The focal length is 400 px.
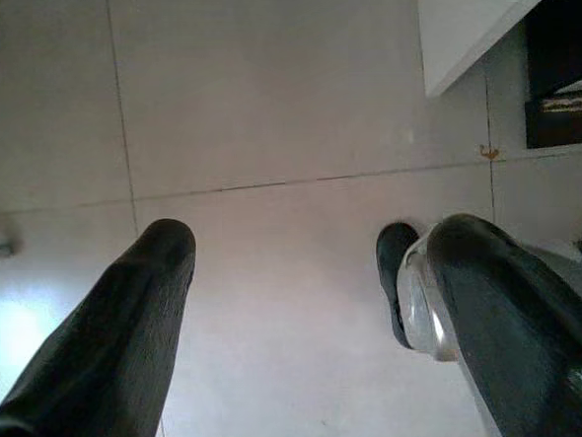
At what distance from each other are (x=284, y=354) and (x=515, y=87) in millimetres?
531

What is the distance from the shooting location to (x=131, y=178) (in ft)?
2.12

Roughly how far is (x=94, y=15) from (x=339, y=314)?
0.61 meters

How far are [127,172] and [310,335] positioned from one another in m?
0.39

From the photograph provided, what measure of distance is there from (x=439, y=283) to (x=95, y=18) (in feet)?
2.34

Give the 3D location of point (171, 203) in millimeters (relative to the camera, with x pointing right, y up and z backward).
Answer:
(-191, 23, -639)

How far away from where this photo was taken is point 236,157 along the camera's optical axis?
2.055 feet

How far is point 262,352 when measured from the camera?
0.64 m

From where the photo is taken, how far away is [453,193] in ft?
1.99

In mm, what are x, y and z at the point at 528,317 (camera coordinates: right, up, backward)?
(39, -16, -66)

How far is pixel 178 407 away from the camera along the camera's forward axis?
662 mm

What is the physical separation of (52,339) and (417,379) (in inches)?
25.89

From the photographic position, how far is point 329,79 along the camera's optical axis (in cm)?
60.6

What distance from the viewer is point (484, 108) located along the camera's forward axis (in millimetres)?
597

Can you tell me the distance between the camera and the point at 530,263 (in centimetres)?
7.5

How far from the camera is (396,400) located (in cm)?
63.6

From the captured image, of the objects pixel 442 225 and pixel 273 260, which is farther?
pixel 273 260

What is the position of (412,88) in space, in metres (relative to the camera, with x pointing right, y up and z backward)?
(0.180, 0.193, -0.597)

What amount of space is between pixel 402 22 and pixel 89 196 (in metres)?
0.56

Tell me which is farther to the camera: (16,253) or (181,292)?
(16,253)
